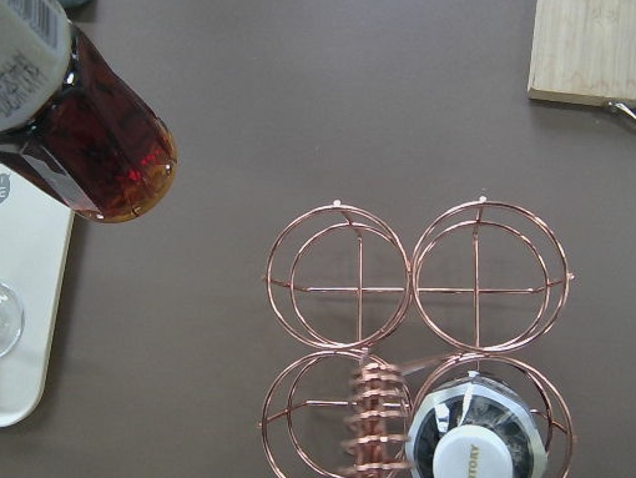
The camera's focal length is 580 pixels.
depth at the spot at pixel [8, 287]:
50.6 centimetres.
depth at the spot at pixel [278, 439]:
45.0 centimetres.
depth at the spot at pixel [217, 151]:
51.4 centimetres.
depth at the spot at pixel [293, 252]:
48.4 centimetres.
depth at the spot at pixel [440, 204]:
47.7 centimetres.
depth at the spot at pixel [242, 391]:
46.2 centimetres.
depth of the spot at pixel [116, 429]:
46.8 centimetres.
